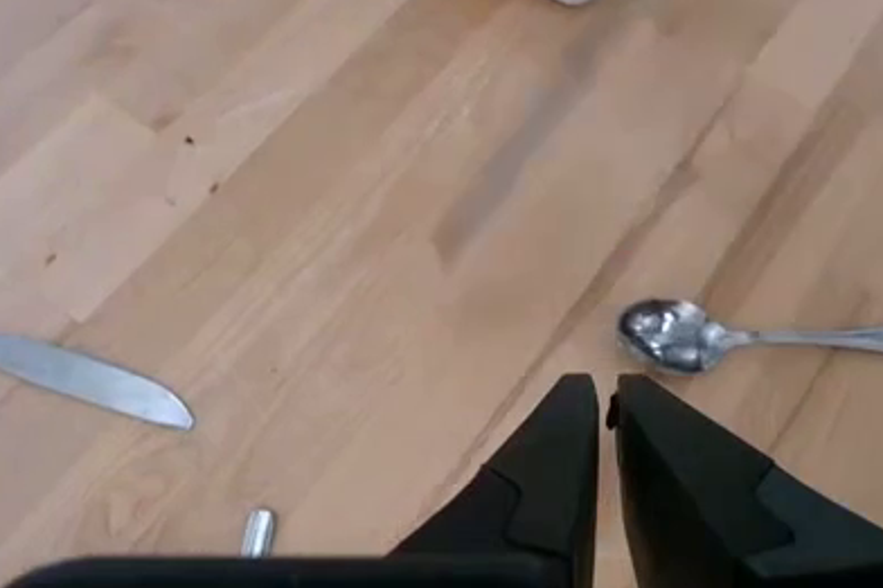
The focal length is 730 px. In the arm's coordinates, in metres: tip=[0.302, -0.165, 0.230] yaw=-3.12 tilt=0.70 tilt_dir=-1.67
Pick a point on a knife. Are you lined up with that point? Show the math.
Knife: at (57, 368)
Where the gripper would land if lowered straight down: (504, 502)
Error right in the picture ≈ -0.212 m
Error up in the picture ≈ 0.060 m
Picture right, in the arm's axes = (cos(yaw), sin(yaw)) = (cos(-3.12), sin(-3.12)) = (-1.000, -0.022)
Picture up, in the arm's axes = (-sin(yaw), cos(yaw)) = (0.022, -1.000)
Move = error right * picture right + error up * picture up = -0.212 * (-1.000, -0.022) + 0.060 * (0.022, -1.000) = (0.213, -0.055) m
Target = tip + move = (0.302, -0.165) + (0.213, -0.055) = (0.515, -0.220) m
Length of the move = sqrt(0.213^2 + (-0.055)^2) = 0.220 m
Lined up (within 0.02 m)? 0.220 >= 0.02, so no
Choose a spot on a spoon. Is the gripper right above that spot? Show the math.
Spoon: at (672, 336)
Where the gripper would land if lowered straight down: (504, 502)
Error right in the picture ≈ 0.080 m
Error up in the picture ≈ 0.076 m
Picture right, in the arm's axes = (cos(yaw), sin(yaw)) = (cos(-3.12), sin(-3.12)) = (-1.000, -0.022)
Picture up, in the arm's axes = (-sin(yaw), cos(yaw)) = (0.022, -1.000)
Move = error right * picture right + error up * picture up = 0.080 * (-1.000, -0.022) + 0.076 * (0.022, -1.000) = (-0.078, -0.078) m
Target = tip + move = (0.302, -0.165) + (-0.078, -0.078) = (0.224, -0.243) m
Length of the move = sqrt((-0.078)^2 + (-0.078)^2) = 0.110 m
Lined up (within 0.02 m)? 0.110 >= 0.02, so no
